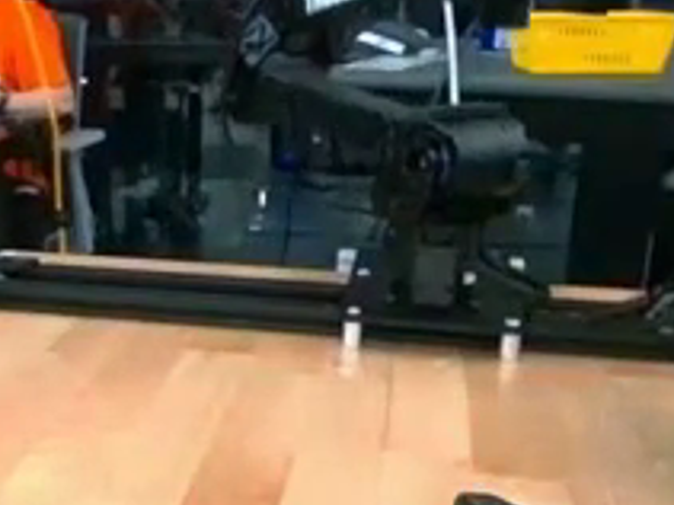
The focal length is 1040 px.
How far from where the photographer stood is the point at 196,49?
3395mm

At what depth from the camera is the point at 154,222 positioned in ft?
11.533

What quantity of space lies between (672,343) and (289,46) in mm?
378

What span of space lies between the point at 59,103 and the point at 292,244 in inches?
41.96

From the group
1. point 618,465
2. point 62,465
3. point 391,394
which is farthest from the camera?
point 391,394

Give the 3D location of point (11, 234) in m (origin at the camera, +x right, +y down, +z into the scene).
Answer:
(-0.847, -0.052, 2.615)

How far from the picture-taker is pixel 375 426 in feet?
2.052

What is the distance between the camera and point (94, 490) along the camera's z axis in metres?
0.517

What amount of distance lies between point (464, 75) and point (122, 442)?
2.376 feet

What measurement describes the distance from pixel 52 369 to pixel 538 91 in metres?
0.652

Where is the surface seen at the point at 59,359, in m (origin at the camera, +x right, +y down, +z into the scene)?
(-0.194, 0.074, 0.702)

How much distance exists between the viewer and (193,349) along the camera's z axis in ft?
2.406

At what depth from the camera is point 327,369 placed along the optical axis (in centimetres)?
71.2

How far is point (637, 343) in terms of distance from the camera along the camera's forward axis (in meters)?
0.766

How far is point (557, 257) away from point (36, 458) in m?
0.781

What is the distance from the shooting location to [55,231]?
8.839ft

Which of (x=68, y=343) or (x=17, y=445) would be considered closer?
(x=17, y=445)

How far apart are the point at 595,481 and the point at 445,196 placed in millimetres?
235

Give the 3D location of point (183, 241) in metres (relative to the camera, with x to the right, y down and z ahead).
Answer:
(-0.529, -0.040, 3.536)

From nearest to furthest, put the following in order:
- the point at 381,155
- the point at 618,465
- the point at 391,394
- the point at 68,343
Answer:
the point at 618,465, the point at 391,394, the point at 68,343, the point at 381,155

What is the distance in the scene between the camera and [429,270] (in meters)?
0.768

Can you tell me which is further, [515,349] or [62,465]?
[515,349]

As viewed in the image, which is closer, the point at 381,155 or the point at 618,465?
the point at 618,465
